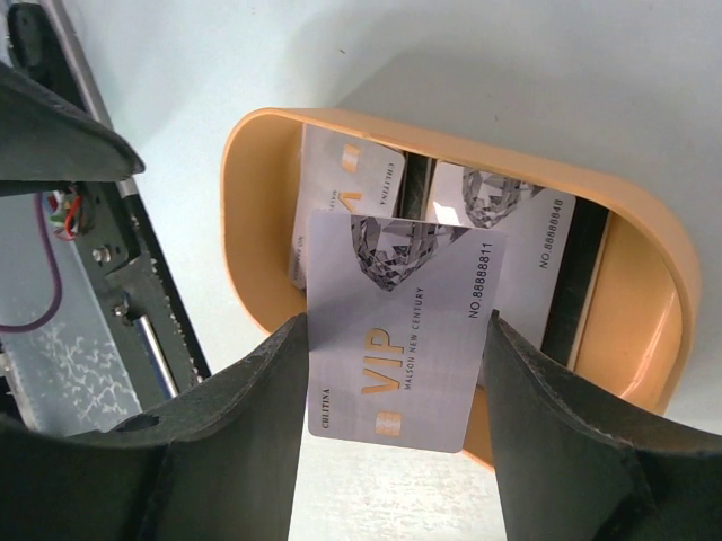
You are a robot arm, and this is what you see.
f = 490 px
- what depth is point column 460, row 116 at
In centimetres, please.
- Approximately 18.3 centimetres.
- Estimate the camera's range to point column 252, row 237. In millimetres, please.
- It's roughly 242 millimetres from the lens.
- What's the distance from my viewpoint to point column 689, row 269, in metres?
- Depth: 0.123 metres.
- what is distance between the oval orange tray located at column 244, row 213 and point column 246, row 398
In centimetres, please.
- I get 16.1 centimetres.
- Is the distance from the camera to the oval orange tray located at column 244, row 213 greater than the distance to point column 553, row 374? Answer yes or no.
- yes
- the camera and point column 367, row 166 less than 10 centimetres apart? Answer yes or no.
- no
